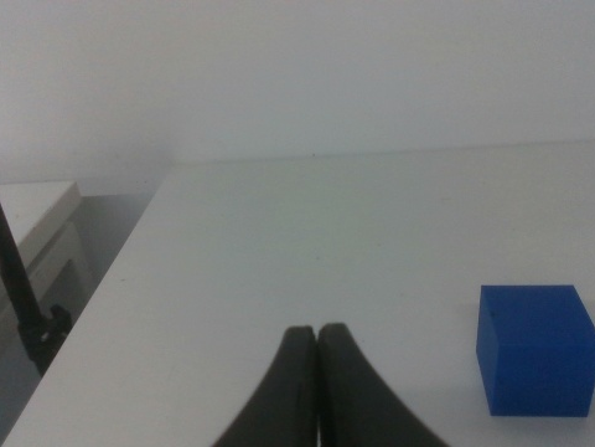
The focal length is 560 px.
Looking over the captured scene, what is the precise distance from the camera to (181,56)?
580 millimetres

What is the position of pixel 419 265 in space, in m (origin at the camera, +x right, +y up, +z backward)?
(0.093, -0.032, -0.427)

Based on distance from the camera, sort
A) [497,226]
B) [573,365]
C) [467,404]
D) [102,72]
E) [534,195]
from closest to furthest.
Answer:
[573,365] → [467,404] → [497,226] → [534,195] → [102,72]

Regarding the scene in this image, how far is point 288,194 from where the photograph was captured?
55.3cm

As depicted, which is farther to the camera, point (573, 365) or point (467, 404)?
point (467, 404)

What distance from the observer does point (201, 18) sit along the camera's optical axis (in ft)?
1.84

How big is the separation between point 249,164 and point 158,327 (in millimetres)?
274

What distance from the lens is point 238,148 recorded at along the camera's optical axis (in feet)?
2.06

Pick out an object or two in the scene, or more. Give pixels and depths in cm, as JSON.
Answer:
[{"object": "blue cube", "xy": [537, 350], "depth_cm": 27.8}]

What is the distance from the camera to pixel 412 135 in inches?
23.96

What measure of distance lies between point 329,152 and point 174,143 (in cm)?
17.2

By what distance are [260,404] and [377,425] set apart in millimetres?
18

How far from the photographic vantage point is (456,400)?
1.026 feet

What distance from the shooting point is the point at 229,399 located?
32.9 centimetres

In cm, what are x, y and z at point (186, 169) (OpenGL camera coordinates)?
(-12.4, 6.0, -62.8)

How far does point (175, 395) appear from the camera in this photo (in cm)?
33.6

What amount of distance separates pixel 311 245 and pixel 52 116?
345mm

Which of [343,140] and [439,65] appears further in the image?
[343,140]
